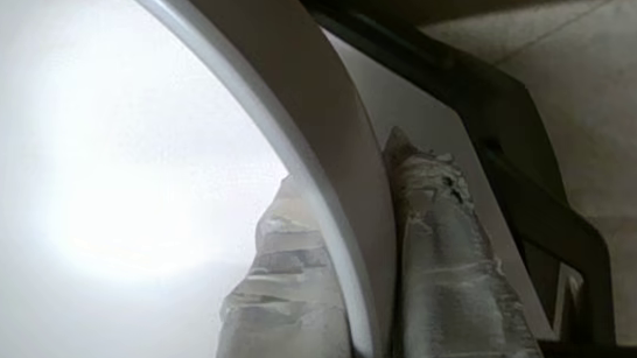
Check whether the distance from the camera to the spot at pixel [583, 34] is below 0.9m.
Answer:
Yes.
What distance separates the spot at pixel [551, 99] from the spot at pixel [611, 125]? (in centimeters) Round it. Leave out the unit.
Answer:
6
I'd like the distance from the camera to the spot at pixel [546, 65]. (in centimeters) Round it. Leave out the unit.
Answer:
68
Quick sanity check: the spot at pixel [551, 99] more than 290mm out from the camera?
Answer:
Yes.
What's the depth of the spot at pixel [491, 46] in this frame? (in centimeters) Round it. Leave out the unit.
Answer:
68
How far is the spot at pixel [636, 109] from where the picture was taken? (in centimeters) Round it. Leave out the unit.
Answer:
67
